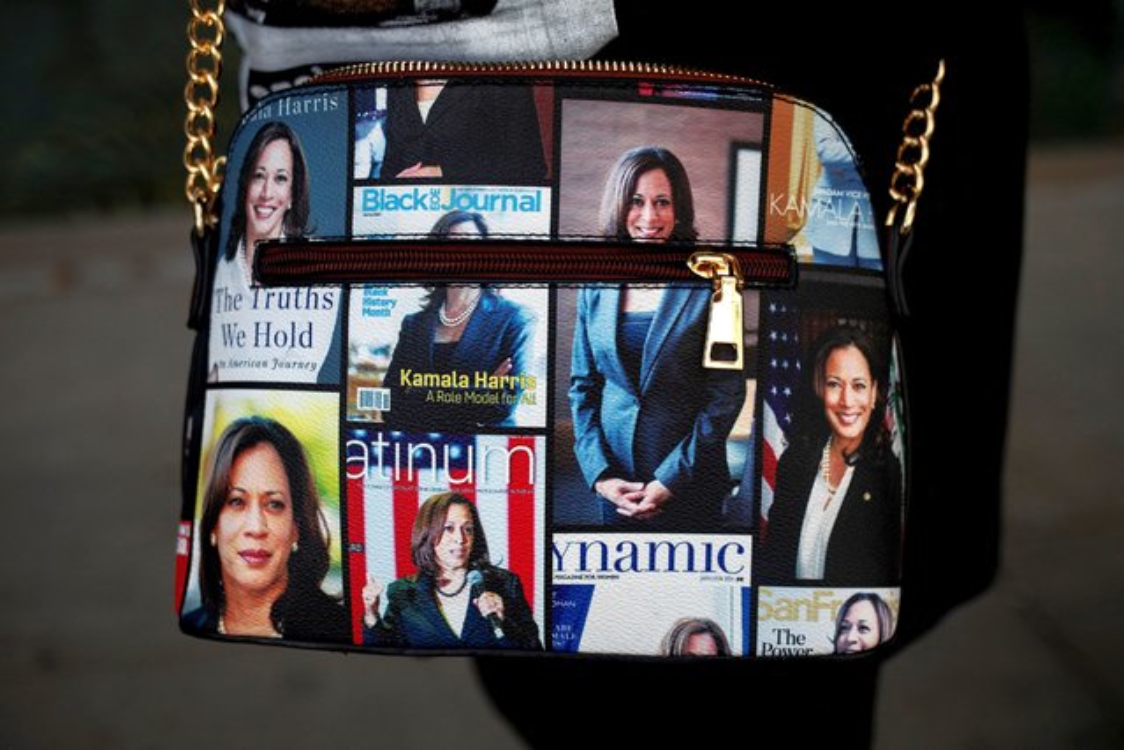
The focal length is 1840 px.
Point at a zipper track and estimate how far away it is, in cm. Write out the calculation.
Position in the image: (502, 261)
Edges: (254, 261), (792, 266)
Span in pixels = √((792 − 254)² + (266 − 261)²) = 538 px
Physical span ≈ 17.0 cm
Distance from the camera = focal length × physical span / span in pixels = 1840 × 17.0 / 538 = 58.1 cm
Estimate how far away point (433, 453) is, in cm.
58.5
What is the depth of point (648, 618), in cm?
59.0
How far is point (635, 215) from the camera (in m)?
0.583
